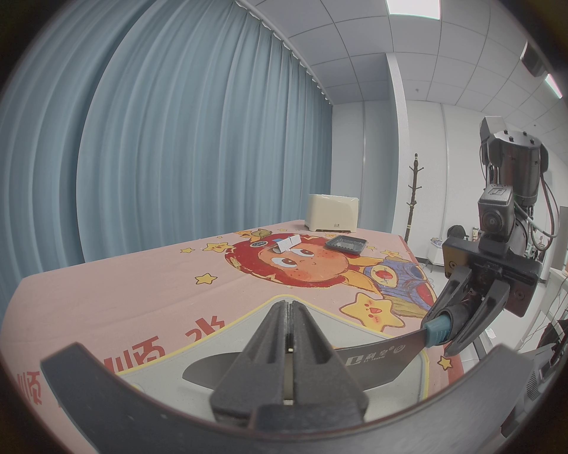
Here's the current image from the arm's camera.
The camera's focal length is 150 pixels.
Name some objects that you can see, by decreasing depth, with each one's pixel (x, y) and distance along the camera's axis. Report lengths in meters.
1. white toaster: [326, 212], 0.637 m
2. black plastic tray: [345, 243], 0.461 m

